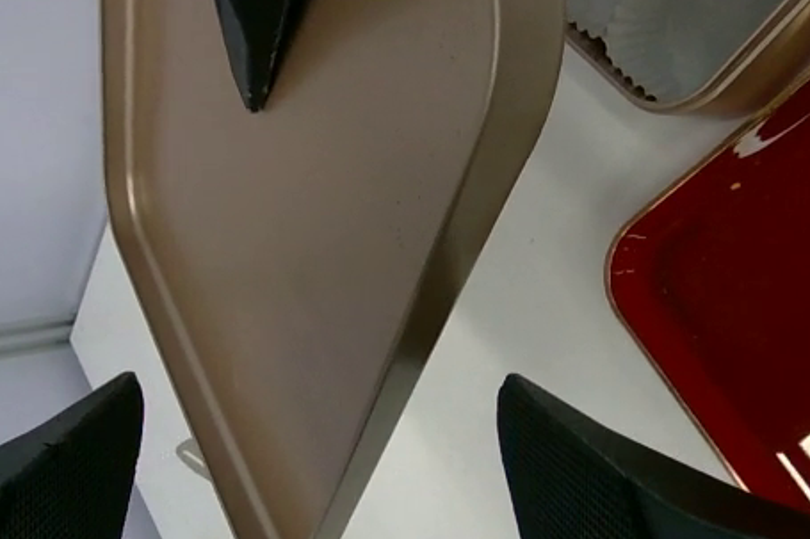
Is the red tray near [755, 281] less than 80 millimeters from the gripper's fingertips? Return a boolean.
false
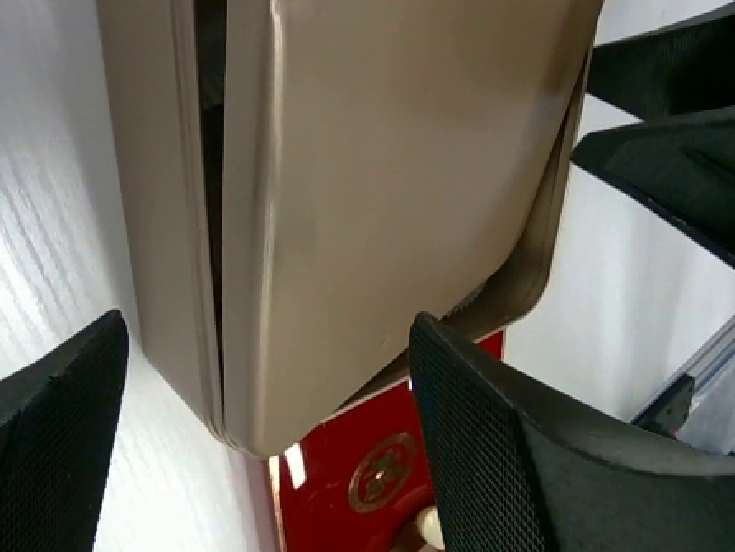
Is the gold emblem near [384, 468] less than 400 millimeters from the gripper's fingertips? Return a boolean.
true
